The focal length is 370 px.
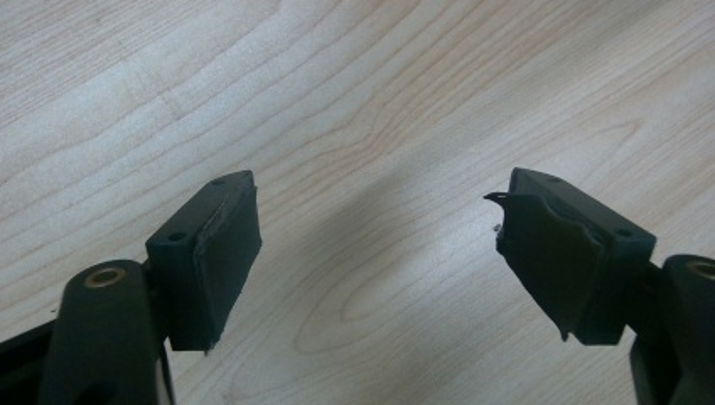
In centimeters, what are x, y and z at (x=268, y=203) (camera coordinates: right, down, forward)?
(-3.4, 0.1, 14.3)

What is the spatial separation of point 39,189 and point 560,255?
0.17 meters

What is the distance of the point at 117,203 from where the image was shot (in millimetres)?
137

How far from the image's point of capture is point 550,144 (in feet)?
0.51

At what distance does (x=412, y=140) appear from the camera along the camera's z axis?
0.15 meters

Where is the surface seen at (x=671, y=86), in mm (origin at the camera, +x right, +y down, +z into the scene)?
(140, -51, 161)

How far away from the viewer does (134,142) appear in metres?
0.14

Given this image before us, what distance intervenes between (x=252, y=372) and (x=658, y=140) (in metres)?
0.20

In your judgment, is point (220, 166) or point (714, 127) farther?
point (714, 127)

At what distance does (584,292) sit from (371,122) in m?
0.10

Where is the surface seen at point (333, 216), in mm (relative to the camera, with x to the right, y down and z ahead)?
(-9, 6, 145)

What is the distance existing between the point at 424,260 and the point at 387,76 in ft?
0.25

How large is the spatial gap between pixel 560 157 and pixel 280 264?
125mm

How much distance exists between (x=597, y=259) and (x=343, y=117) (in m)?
0.10

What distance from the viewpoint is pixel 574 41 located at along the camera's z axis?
0.16m

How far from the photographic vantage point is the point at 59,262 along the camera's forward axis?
0.14m

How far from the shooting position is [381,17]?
0.15m

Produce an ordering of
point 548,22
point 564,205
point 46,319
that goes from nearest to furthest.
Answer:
point 564,205
point 46,319
point 548,22

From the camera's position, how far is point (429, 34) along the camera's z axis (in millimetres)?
151

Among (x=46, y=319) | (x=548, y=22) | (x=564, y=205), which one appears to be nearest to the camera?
(x=564, y=205)

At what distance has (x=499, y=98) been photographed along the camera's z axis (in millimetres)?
153

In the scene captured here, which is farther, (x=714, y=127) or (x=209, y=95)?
(x=714, y=127)
